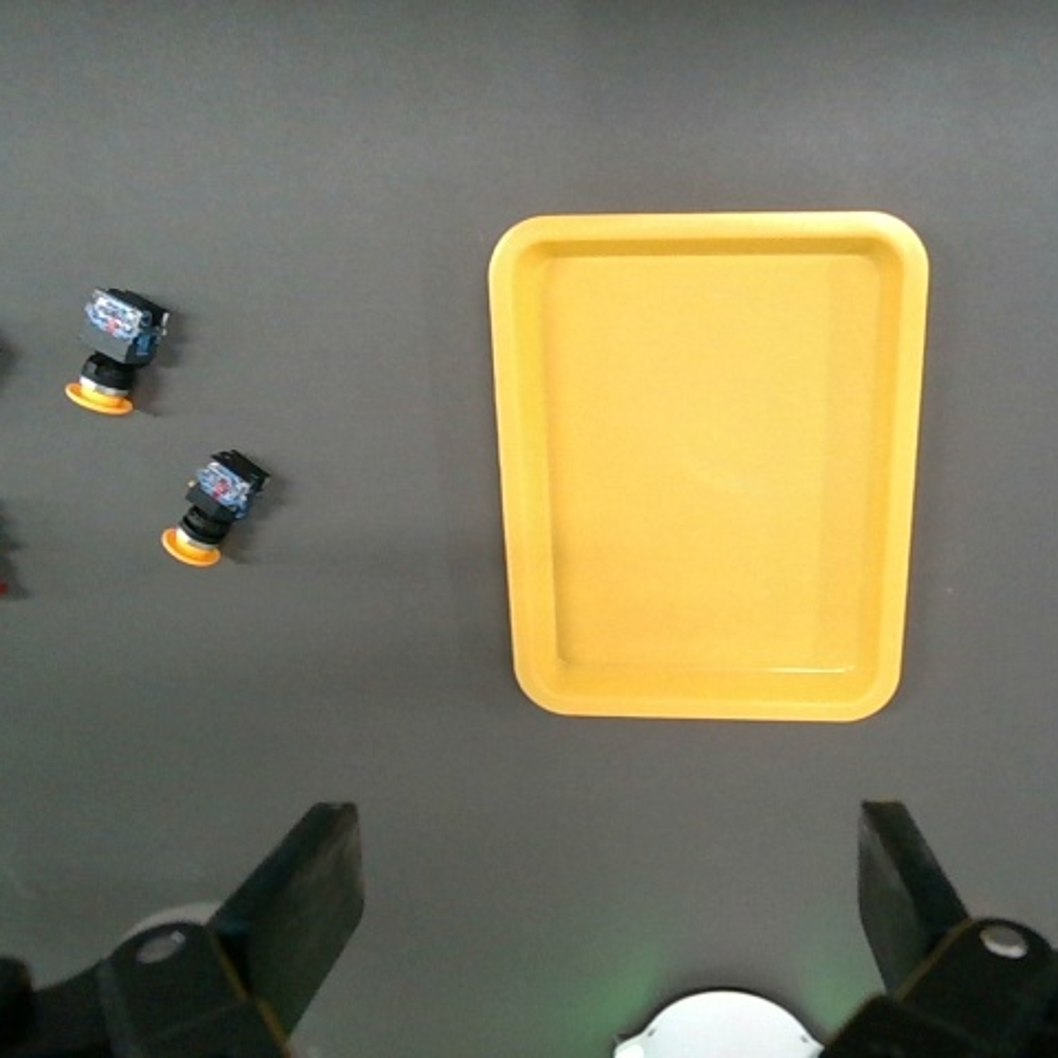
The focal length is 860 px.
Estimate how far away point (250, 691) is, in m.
0.655
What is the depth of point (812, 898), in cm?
66.6
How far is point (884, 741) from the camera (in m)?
0.623
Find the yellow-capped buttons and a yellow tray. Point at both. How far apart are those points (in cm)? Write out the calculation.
Yellow-capped buttons: pixel (111, 349), depth ≈ 56.0 cm
Yellow tray: pixel (710, 466), depth ≈ 57.3 cm
Offset across the image ≈ 40.5 cm
Depth offset = 57.3 - 56.0 = 1.3 cm
Distance = √(offset across the image² + depth offset²) = √(40.5² + 1.3²) = 40.5 cm
